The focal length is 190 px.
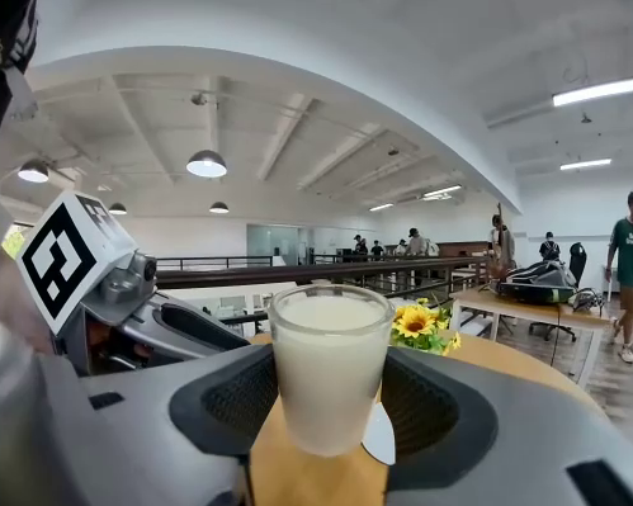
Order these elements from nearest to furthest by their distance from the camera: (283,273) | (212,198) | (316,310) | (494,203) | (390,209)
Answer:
(316,310) → (283,273) → (494,203) → (212,198) → (390,209)

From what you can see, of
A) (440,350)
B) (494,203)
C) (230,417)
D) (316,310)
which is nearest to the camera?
(230,417)

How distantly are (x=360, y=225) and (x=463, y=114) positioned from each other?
4.738 meters

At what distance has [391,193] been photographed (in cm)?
598.4

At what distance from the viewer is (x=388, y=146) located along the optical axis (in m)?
3.623

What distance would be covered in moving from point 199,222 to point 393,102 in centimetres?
610.3

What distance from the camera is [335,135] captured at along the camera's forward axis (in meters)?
3.793

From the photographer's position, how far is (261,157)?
15.773 ft

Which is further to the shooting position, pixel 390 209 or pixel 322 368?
pixel 390 209

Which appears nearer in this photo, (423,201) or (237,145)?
(237,145)

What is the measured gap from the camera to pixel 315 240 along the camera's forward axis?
6599mm

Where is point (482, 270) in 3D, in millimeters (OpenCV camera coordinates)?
(2365, 245, 2162)

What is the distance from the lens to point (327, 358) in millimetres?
64

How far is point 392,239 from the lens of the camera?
6.121m

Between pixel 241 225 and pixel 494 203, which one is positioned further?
pixel 241 225

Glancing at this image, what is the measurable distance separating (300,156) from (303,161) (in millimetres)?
271

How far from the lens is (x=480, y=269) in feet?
7.075

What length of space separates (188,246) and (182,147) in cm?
296.2

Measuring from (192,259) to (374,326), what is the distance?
6.570m

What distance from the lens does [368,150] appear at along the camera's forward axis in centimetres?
404.0

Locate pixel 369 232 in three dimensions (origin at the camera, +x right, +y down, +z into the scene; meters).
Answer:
(1.825, -0.708, 6.398)

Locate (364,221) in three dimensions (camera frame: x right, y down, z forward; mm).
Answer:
(1693, -1132, 6574)

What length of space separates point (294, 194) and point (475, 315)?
20.423 ft
